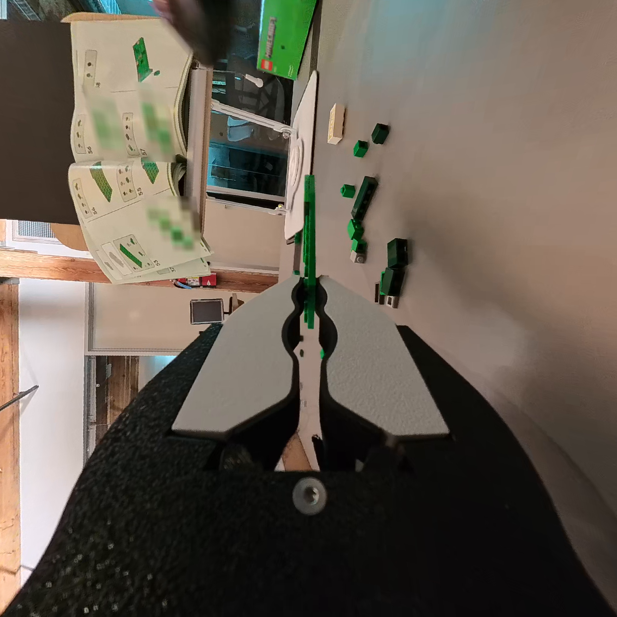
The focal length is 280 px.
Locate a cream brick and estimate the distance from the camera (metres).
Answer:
(336, 123), 0.279 metres

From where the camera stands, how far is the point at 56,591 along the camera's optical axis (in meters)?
0.04

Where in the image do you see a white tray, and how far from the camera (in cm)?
(303, 150), 43.0 cm

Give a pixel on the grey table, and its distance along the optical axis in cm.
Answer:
(481, 180), 12.2 cm

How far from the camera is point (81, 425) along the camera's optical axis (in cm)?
352.3

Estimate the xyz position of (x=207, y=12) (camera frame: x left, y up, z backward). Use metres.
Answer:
(0.043, 0.124, -0.115)

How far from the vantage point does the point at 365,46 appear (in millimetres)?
242

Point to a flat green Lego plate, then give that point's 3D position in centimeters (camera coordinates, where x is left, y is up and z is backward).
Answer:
[309,224], at (-0.1, 4.3, -14.2)

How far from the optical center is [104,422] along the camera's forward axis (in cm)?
378.6

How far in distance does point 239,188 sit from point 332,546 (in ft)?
13.97

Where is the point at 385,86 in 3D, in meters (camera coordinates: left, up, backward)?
(-0.057, 0.166, -0.206)

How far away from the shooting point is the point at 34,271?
7.078 feet

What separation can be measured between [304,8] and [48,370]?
4.41 m

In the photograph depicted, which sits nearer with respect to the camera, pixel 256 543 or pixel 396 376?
pixel 256 543

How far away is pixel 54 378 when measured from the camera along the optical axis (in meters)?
3.38

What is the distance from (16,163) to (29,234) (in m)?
3.75

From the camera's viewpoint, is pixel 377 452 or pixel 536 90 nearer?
pixel 377 452

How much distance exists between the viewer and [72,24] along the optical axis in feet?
1.29

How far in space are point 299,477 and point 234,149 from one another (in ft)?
14.46

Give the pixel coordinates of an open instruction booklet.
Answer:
(129,150)

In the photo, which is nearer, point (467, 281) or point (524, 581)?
point (524, 581)

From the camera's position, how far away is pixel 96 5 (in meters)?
3.69
